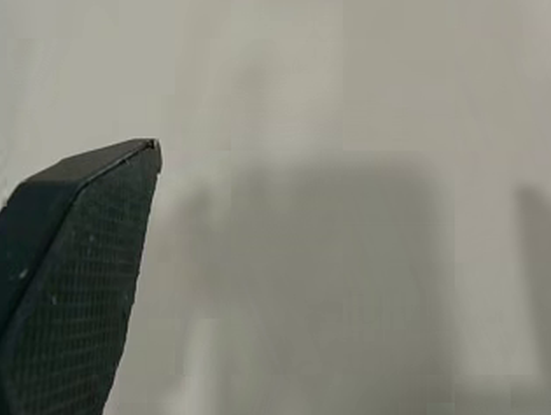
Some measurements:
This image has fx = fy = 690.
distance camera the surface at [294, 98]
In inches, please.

About 8.0 inches from the camera.

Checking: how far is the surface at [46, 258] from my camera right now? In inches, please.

Close to 2.8 inches.

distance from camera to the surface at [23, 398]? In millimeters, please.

Somewhere near 67 millimeters.

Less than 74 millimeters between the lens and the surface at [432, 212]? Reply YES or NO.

NO

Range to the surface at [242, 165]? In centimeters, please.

That's 19.9 centimeters.

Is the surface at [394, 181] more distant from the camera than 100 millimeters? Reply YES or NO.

YES

